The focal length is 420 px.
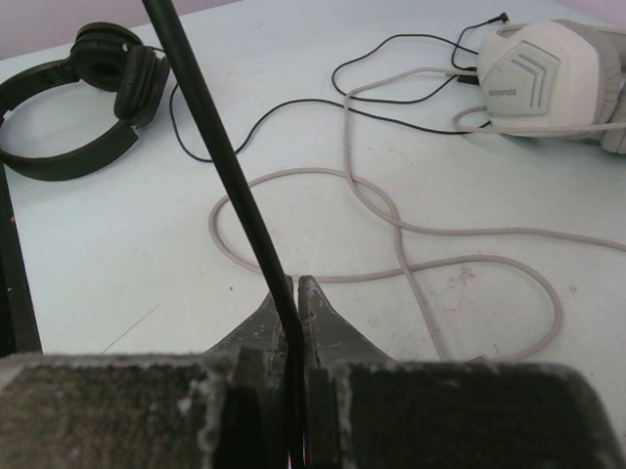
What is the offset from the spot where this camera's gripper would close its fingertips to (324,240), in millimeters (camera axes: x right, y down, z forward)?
(15, -13, 165)

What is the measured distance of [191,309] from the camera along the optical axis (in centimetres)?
27.4

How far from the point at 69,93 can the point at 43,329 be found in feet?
0.918

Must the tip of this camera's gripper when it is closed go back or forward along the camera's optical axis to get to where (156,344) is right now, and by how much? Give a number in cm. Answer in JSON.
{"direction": "forward", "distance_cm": 10.9}

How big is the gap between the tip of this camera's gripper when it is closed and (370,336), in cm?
13.2

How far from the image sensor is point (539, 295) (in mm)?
287

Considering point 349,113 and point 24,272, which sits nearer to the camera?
point 24,272

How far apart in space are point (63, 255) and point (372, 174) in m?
0.250

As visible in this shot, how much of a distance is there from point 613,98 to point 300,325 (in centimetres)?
33.0

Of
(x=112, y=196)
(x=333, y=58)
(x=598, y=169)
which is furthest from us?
(x=333, y=58)

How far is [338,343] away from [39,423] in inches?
2.45

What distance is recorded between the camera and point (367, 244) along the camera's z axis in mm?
312

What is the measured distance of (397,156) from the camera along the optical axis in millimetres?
375

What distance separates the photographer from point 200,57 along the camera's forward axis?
1.584 ft

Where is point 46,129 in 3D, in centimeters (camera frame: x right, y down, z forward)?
(-25.6, -10.1, 39.2)

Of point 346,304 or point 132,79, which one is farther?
point 132,79

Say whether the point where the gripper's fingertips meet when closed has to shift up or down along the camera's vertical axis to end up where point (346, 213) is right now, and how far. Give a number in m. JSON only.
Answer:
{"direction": "up", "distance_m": 0.035}

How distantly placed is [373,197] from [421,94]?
0.162 m

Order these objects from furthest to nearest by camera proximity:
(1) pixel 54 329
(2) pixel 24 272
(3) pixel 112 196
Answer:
1. (3) pixel 112 196
2. (2) pixel 24 272
3. (1) pixel 54 329

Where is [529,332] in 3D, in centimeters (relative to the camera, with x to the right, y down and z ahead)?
(13.7, 6.2, 26.9)

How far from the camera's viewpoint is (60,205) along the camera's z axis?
13.04 inches

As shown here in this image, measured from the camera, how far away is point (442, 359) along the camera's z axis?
25.6cm

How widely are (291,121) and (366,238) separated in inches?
6.16

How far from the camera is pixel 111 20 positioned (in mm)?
579

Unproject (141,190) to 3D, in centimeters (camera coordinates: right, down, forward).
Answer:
(-14.2, -3.7, 34.3)

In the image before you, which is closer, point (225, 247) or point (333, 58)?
point (225, 247)

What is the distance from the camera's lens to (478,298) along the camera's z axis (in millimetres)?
285
